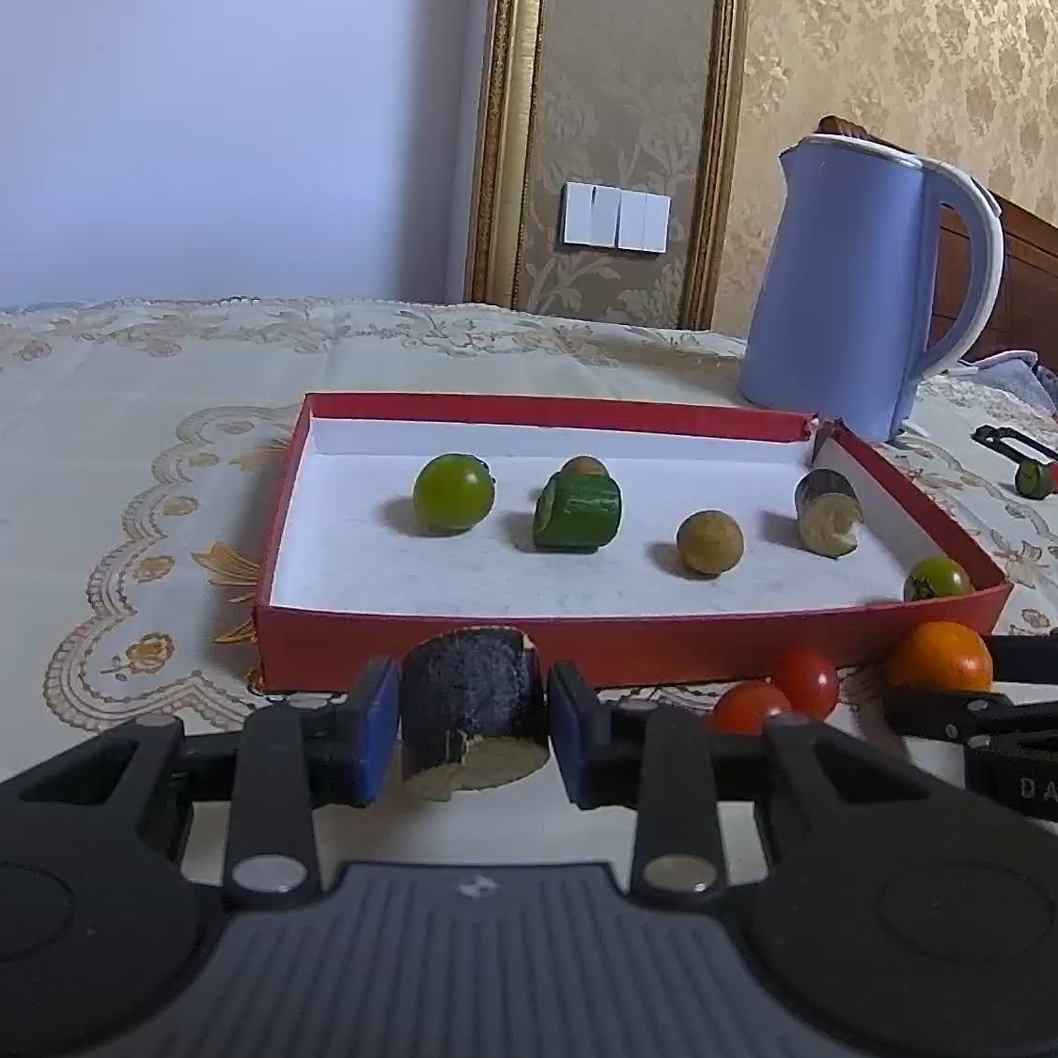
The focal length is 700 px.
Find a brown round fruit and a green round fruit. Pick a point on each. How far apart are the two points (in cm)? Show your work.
Brown round fruit: at (711, 542), depth ~ 28.7 cm
Green round fruit: at (456, 488), depth ~ 29.6 cm
Gap in the image plane ~ 11.1 cm
Depth gap = 29.6 - 28.7 = 0.9 cm
Total distance = sqrt(gap in the image plane**2 + depth gap**2) = sqrt(11.1**2 + 0.9**2) = 11.1 cm
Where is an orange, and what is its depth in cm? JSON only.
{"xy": [936, 653], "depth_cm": 21.1}
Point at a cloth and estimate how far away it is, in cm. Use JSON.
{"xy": [2, 542], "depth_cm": 26.7}
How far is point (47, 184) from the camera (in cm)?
76.5
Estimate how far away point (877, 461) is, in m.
0.36
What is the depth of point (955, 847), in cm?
5.5
